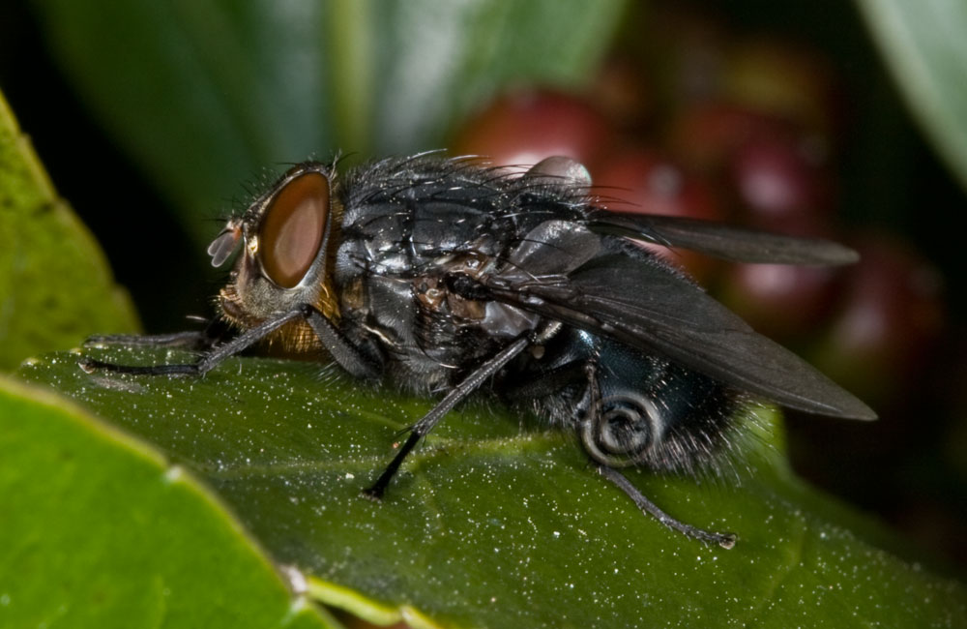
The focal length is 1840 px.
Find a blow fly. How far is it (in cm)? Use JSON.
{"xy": [513, 305], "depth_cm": 3.4}
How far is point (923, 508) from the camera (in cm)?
4.1
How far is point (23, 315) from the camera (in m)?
0.035
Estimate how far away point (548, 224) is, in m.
0.035
